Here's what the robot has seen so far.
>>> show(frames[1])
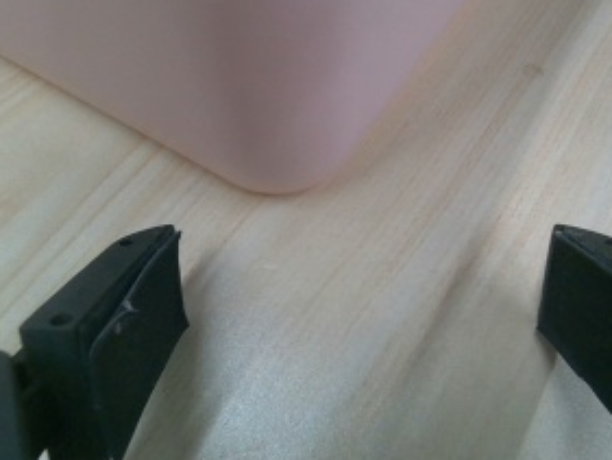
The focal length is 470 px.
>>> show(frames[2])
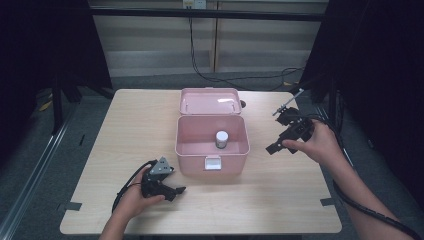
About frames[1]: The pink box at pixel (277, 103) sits 3.8 inches from the camera.
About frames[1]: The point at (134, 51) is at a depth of 4.0 inches.
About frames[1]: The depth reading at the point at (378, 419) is 4.1 inches.
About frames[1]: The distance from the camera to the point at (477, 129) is 5.6 inches.
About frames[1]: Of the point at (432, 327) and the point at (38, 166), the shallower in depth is the point at (432, 327).
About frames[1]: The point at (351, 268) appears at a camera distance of 4.8 inches.
